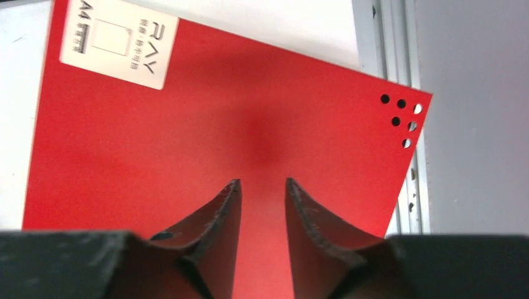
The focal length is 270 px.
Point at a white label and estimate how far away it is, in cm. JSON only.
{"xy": [118, 38], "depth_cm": 21.0}
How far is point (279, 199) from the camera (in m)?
0.235
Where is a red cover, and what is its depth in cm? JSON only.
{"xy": [261, 115], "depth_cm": 22.3}
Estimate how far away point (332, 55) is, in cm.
23.9
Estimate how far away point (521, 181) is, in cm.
18.8
